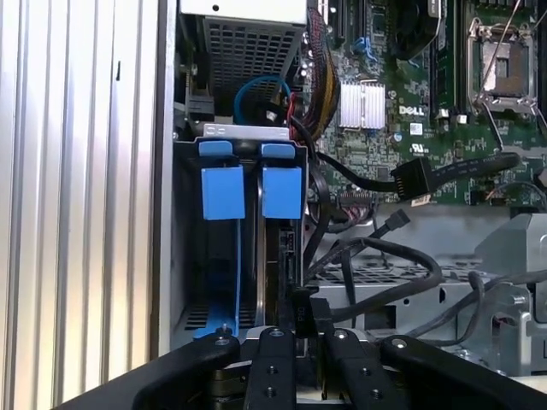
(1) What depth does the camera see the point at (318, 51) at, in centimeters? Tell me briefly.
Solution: From the viewpoint of this photo, the point at (318, 51) is 24.0 centimeters away.
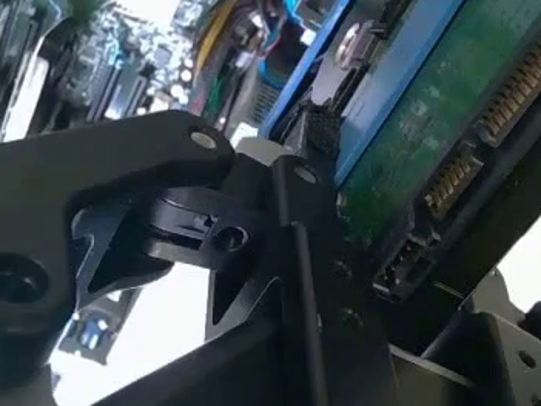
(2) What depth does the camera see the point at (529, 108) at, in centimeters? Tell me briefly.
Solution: From the viewpoint of this photo, the point at (529, 108) is 9.0 centimeters away.
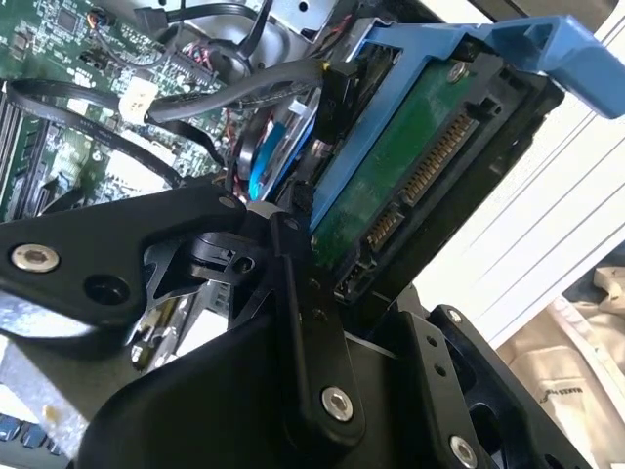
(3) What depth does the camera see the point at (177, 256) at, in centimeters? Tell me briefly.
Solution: From the viewpoint of this photo, the point at (177, 256) is 9.7 centimeters away.
